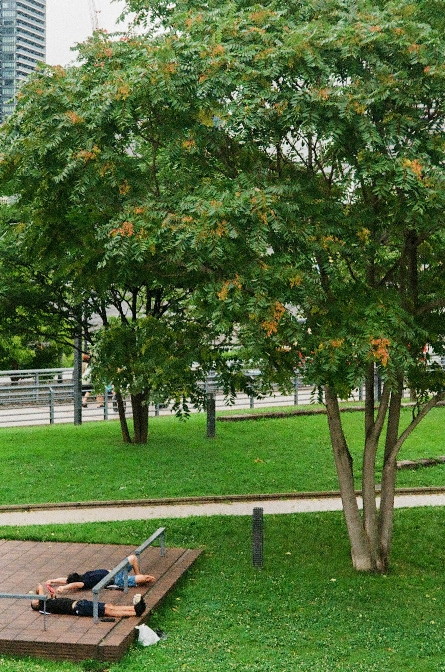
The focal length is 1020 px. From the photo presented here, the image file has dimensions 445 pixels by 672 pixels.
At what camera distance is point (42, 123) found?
12.3 m

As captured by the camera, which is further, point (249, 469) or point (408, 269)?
point (249, 469)

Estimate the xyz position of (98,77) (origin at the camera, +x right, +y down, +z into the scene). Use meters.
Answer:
(-1.51, -3.17, 12.44)

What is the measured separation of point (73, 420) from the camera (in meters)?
28.2

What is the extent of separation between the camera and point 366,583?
13889 mm

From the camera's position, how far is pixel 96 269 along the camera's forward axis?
14.1 metres

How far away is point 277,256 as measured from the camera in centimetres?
1137

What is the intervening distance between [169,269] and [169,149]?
234cm

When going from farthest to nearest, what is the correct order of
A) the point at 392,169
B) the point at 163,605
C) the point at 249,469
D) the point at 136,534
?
the point at 249,469 → the point at 136,534 → the point at 163,605 → the point at 392,169

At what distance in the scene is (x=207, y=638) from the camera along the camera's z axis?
1186cm

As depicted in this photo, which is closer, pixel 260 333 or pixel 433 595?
pixel 260 333

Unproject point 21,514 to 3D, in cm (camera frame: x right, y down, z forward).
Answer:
(-343, 303, 1737)

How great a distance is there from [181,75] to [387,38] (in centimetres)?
229

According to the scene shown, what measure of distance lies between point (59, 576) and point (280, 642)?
11.4 ft

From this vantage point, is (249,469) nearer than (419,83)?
No

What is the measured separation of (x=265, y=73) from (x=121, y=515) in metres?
8.92

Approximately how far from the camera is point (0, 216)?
69.1 feet

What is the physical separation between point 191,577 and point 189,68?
693 centimetres

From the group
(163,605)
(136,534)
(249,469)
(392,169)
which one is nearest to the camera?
(392,169)

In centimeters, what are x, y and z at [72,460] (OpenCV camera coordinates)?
(-317, 262, 2149)

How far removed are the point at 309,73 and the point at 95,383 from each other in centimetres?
855

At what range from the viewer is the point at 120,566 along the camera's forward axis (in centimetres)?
1245

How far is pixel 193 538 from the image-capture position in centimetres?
1603
